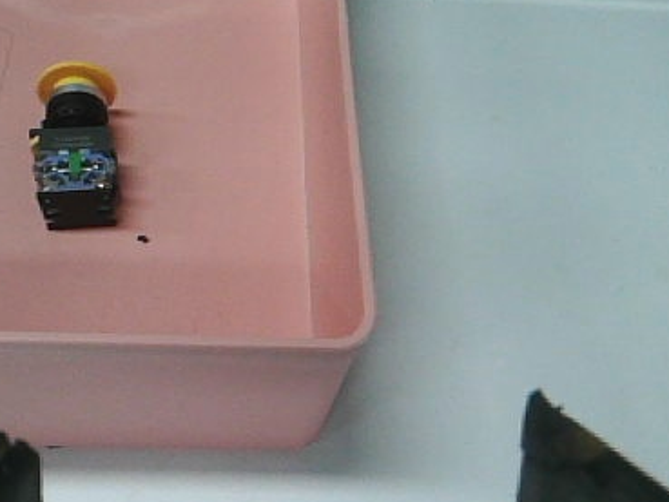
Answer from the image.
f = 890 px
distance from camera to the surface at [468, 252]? approx. 0.433 m
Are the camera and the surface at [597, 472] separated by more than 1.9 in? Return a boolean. true
